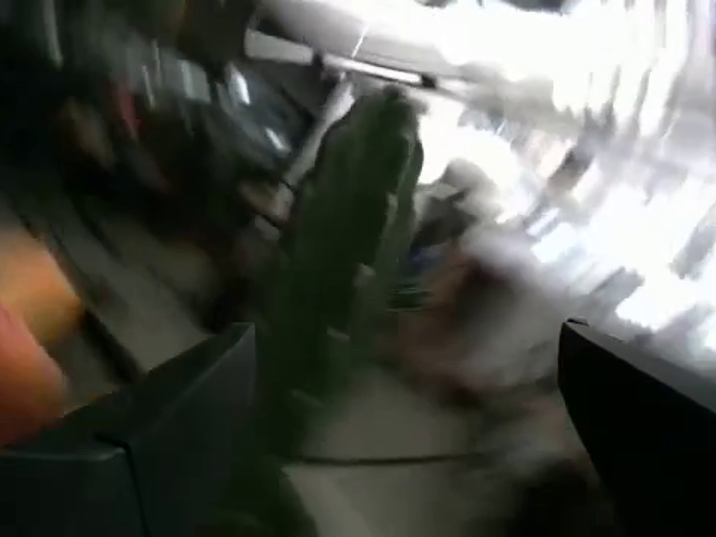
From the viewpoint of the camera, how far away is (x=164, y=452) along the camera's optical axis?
0.068 meters

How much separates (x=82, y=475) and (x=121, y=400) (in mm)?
18

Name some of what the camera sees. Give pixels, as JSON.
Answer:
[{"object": "tall green cactus", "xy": [343, 224]}]

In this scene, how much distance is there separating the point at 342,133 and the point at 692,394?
0.602 feet

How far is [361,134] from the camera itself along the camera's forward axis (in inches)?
8.82

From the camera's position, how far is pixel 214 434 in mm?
84

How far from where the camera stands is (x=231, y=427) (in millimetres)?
92

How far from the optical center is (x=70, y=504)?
5.1 centimetres

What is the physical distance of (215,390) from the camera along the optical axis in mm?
83

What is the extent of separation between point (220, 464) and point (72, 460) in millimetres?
35

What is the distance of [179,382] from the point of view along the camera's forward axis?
0.077m

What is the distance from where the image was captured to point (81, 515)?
52 mm

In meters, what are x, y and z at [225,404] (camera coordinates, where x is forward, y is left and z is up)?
(0.088, 0.024, -0.025)

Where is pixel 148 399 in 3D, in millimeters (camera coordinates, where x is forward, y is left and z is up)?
(72, 31, -19)
